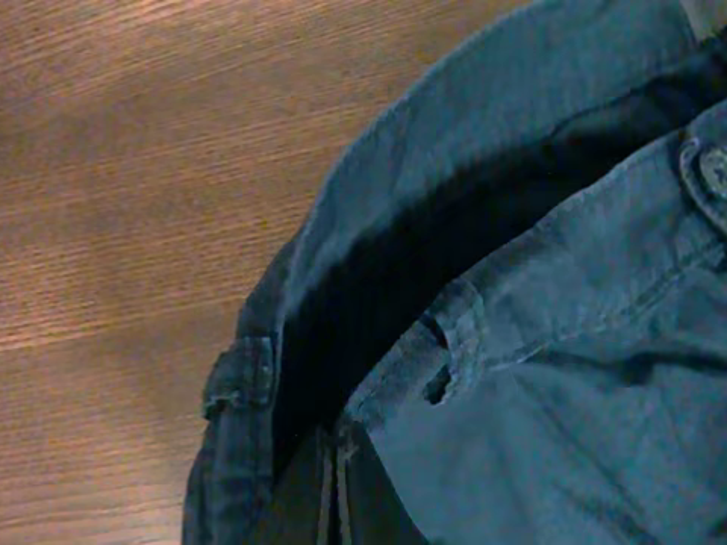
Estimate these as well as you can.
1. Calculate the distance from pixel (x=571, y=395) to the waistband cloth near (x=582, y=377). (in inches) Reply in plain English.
In the real scene, pixel (x=571, y=395) and the waistband cloth near (x=582, y=377) are separated by 0.3 in, point to point.
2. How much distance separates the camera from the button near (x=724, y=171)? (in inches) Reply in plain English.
From the lens, the button near (x=724, y=171) is about 7.1 in away.
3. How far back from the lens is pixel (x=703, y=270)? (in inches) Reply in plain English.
Measured from the camera, pixel (x=703, y=270) is 7.2 in away.
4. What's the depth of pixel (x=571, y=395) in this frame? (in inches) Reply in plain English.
In camera coordinates, pixel (x=571, y=395) has a depth of 7.3 in.
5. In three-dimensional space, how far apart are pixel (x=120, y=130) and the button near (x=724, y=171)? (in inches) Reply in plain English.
The 3D distance between pixel (x=120, y=130) and the button near (x=724, y=171) comes to 9.0 in.
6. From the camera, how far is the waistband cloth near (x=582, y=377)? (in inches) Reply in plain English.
The depth of the waistband cloth near (x=582, y=377) is 7.3 in.
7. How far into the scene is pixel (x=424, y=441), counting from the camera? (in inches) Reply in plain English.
Pixel (x=424, y=441) has a depth from the camera of 7.1 in.
